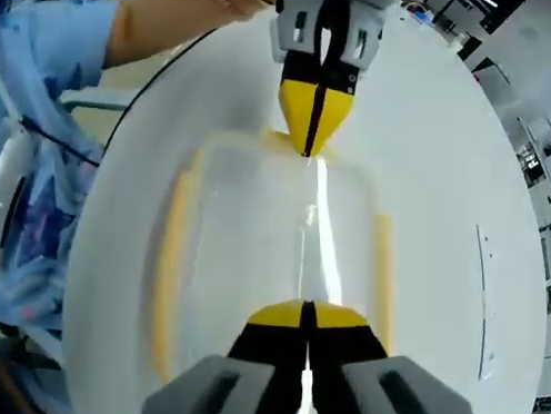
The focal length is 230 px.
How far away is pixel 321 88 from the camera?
0.136 meters

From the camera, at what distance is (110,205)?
0.188 meters

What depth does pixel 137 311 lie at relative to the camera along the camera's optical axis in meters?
0.163

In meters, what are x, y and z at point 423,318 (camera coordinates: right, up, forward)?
(0.178, -0.142, 0.223)

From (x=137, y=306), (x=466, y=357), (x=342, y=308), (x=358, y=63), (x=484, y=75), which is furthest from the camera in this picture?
(x=484, y=75)

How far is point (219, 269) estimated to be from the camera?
0.644ft

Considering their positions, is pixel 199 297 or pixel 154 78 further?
pixel 154 78

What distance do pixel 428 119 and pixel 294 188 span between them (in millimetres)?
363

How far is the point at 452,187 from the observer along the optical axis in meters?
0.326

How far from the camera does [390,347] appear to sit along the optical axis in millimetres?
200

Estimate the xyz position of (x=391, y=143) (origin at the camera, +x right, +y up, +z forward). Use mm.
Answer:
(175, 98, 316)

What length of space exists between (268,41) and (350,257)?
1.223 ft

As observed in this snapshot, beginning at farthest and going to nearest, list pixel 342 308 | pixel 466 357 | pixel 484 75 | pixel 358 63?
1. pixel 484 75
2. pixel 466 357
3. pixel 358 63
4. pixel 342 308

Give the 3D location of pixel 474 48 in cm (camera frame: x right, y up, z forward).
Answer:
(274.3, 228.7, 180.1)

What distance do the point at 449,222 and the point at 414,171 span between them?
10.0cm

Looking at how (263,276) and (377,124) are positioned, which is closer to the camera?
(263,276)

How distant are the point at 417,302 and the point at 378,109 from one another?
0.303 metres

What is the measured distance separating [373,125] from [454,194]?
0.638 ft

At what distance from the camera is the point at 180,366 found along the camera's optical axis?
15.5 centimetres

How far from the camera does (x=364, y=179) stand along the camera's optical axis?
10.77 inches

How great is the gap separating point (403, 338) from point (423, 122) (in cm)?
39.0

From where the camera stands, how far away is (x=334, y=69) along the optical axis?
0.131m

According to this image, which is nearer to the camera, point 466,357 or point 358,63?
point 358,63
